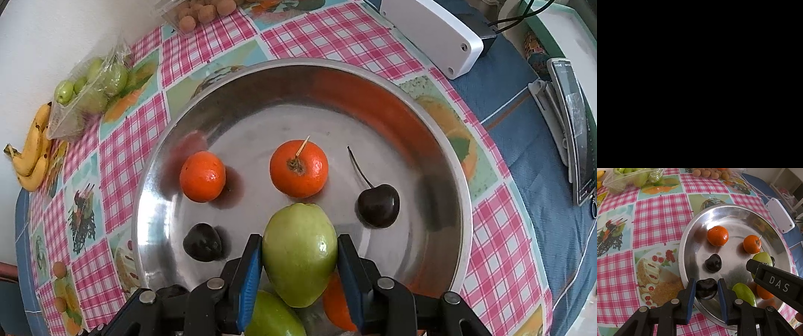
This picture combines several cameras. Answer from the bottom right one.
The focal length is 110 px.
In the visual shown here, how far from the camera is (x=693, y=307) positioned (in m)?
0.147

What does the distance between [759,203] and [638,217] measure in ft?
1.135

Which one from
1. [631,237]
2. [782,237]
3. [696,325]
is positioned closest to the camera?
[696,325]

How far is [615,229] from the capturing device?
0.168m

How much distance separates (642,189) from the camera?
0.217m

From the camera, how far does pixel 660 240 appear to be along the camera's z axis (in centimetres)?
17.8

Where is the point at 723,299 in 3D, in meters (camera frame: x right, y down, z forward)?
(0.019, 0.039, 0.081)

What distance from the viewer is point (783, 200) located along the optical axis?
370 mm

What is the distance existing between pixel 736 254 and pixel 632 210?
0.241 metres

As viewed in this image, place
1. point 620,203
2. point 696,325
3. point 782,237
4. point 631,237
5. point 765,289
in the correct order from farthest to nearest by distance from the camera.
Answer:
point 782,237 > point 620,203 > point 631,237 > point 696,325 > point 765,289

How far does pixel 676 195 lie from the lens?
0.223 metres

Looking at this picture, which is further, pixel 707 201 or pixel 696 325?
pixel 707 201

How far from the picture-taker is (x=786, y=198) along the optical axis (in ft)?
1.206

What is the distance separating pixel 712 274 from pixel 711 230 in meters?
0.073

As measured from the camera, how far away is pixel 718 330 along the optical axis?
136 millimetres

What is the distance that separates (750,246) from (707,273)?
0.091 meters

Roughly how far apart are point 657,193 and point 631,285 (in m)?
0.211

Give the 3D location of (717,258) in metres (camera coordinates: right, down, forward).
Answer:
(0.027, 0.010, 0.161)

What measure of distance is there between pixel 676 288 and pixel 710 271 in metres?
0.061

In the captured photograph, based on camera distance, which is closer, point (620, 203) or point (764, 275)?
point (764, 275)

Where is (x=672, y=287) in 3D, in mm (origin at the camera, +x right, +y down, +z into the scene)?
(-43, 54, 153)

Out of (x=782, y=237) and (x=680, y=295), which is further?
(x=782, y=237)

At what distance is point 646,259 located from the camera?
16.2cm
